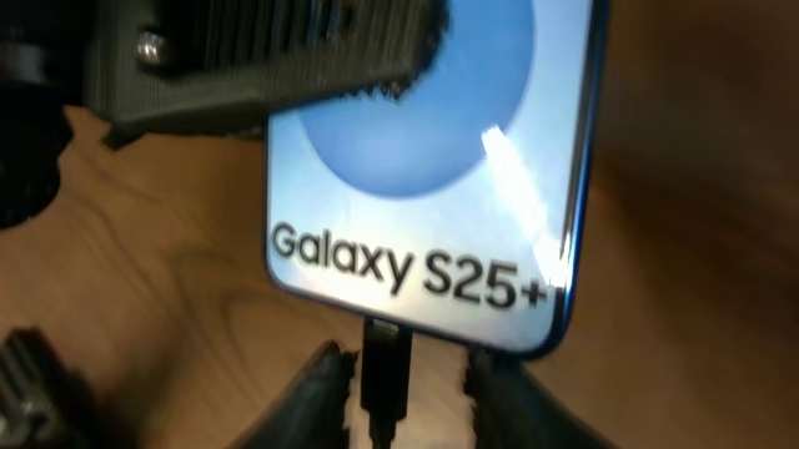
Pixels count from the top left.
[request] What distance is the phone from the robot's fingertips (m)?
[reply] About 0.046 m.
